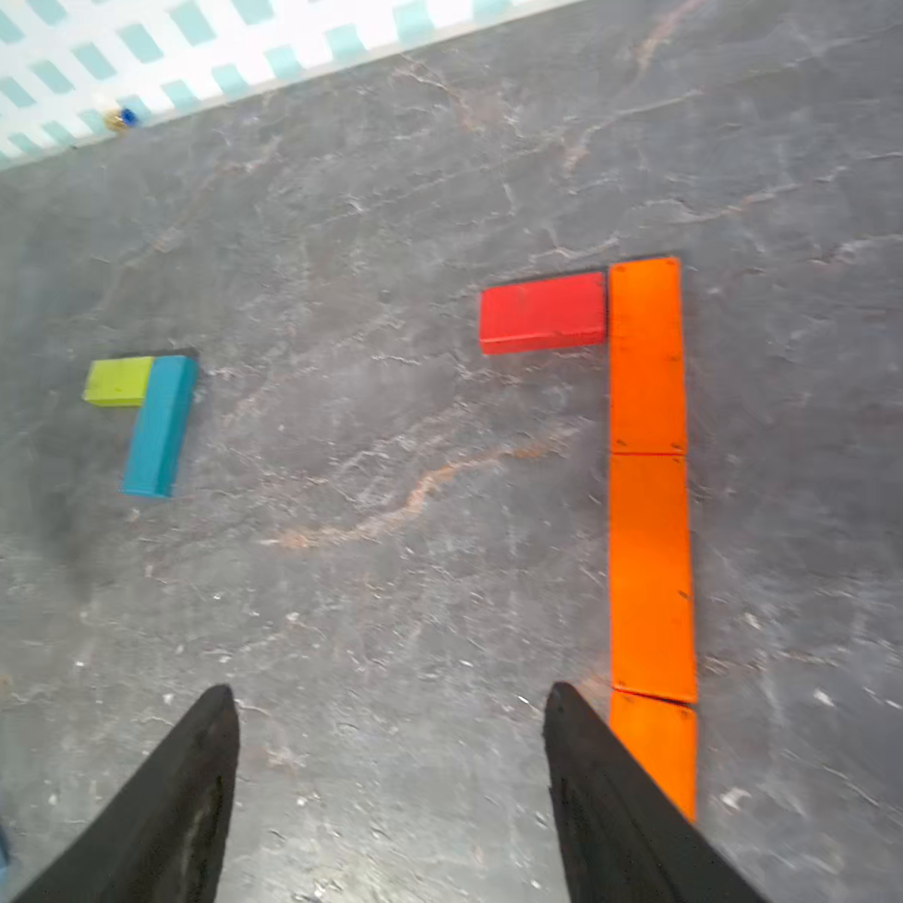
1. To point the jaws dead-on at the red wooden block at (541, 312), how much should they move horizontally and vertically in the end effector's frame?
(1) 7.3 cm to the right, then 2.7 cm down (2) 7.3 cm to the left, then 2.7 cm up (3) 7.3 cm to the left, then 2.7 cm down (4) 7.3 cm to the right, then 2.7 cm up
(4)
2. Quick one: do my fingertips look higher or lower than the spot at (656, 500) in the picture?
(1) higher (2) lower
(2)
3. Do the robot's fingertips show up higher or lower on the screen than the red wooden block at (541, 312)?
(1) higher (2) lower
(2)
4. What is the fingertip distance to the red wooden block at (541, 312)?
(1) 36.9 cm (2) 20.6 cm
(2)
